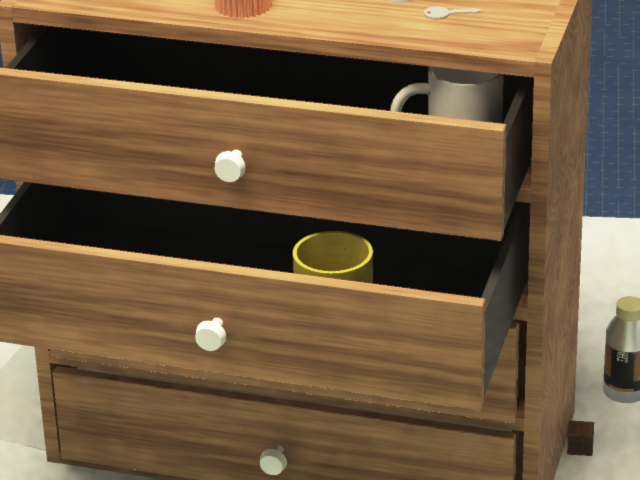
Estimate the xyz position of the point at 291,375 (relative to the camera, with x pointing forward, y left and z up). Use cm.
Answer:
(202.4, 2.6, -12.2)

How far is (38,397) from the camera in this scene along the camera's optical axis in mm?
2496

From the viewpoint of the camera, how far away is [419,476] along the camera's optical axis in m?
2.253

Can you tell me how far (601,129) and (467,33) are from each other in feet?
7.327

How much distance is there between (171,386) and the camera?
2.286 meters

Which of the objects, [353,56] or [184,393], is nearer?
[353,56]

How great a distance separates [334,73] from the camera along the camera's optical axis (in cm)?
219.8

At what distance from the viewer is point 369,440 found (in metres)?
2.247

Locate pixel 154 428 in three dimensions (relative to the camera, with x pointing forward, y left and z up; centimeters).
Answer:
(231.6, 17.0, -19.4)

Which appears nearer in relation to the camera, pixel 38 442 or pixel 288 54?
pixel 288 54

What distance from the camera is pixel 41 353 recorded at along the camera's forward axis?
7.611 ft

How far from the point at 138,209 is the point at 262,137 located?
297 mm

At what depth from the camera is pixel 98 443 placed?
2.347 meters

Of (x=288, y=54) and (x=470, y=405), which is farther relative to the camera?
(x=288, y=54)

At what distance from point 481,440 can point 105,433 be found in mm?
402

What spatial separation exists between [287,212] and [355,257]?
0.076 meters

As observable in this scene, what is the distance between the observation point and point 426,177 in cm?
196.8
